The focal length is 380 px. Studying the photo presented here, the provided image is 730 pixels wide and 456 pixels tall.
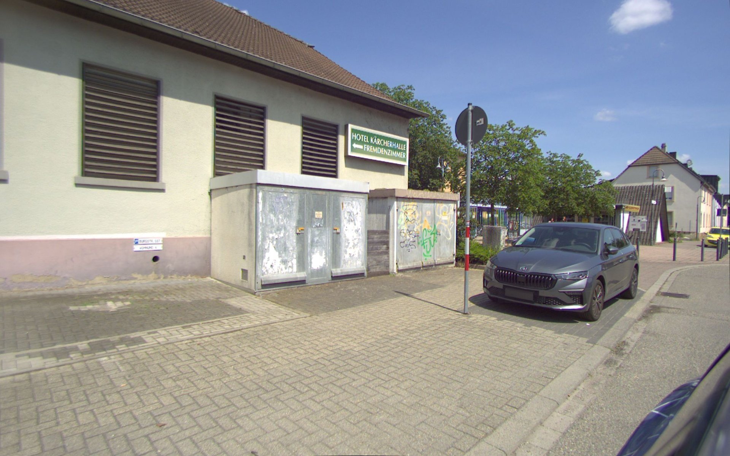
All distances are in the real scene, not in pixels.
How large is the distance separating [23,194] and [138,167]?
1.83 m

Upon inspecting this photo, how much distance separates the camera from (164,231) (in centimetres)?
796

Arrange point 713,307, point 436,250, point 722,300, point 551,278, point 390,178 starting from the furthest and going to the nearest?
point 390,178 → point 436,250 → point 722,300 → point 713,307 → point 551,278

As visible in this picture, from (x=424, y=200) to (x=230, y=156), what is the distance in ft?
16.9

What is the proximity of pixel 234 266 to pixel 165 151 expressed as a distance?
2.77 m

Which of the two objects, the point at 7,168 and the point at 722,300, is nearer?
the point at 7,168

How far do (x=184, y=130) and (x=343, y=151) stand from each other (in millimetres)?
4516

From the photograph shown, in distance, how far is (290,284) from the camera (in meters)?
7.46

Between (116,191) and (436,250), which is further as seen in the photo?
(436,250)

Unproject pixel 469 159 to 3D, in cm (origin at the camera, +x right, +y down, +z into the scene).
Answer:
(567, -320, 1953)

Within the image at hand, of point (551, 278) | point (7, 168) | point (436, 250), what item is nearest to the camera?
point (551, 278)

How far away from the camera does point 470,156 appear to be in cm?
1912

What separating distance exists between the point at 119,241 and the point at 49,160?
1.76 meters

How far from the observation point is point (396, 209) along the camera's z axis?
31.5ft

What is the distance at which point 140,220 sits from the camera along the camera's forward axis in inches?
302

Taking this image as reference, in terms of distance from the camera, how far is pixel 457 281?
28.9 feet

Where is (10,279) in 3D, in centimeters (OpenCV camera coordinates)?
(-584, 90, 630)

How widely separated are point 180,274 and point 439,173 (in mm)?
17310

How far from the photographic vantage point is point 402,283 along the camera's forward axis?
838cm

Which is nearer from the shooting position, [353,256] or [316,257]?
[316,257]

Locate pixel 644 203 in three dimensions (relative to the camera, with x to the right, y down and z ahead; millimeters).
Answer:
(20454, -1435, 27167)

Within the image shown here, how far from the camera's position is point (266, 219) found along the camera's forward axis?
7.11 metres

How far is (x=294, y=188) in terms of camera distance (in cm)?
757
